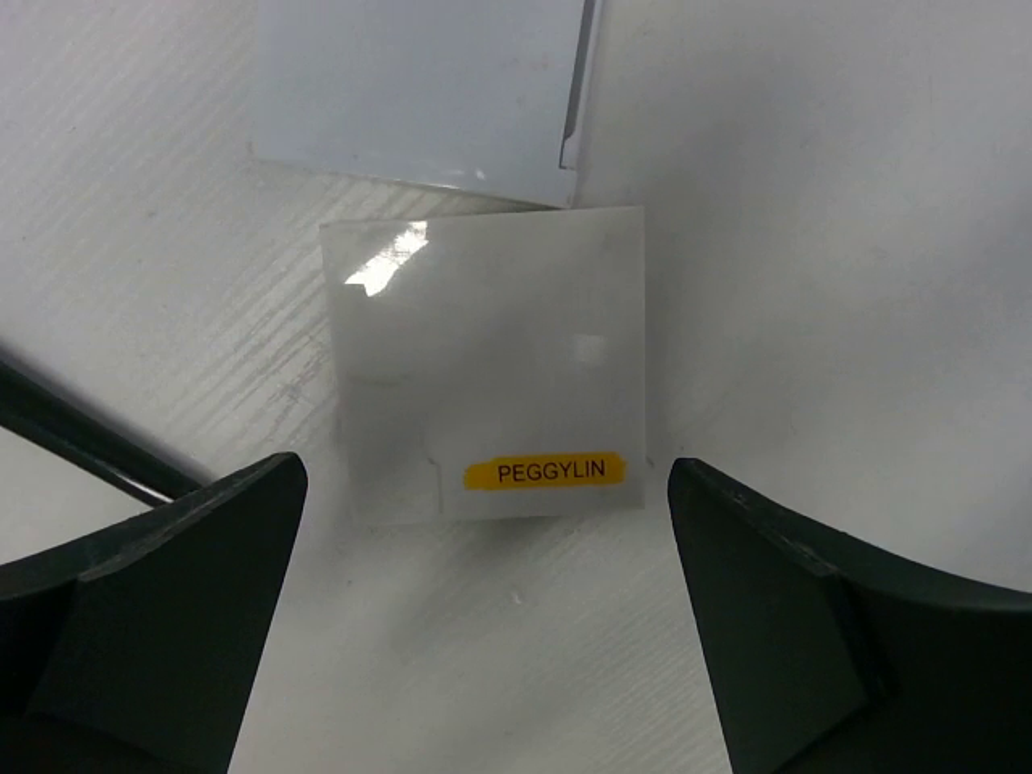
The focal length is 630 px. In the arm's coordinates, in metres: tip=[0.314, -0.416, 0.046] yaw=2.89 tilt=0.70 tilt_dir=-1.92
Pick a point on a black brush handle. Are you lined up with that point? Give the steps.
Black brush handle: pixel (81, 444)
Where the gripper would land if lowered straight down: (485, 457)
Error right in the picture ≈ -0.102 m
Error up in the picture ≈ 0.004 m
Picture right, in the arm's axes = (cos(yaw), sin(yaw)) = (cos(2.89), sin(2.89)) = (-0.969, 0.249)
Picture up, in the arm's axes = (-sin(yaw), cos(yaw)) = (-0.249, -0.969)
Move = error right × picture right + error up × picture up = -0.102 × (-0.969, 0.249) + 0.004 × (-0.249, -0.969) = (0.098, -0.029) m
Goal = tip + move = (0.314, -0.416) + (0.098, -0.029) = (0.412, -0.445) m
Length of the move = √(0.098² + (-0.029)²) = 0.102 m
Lined up (within 0.02 m)? 0.102 ≥ 0.02, so no
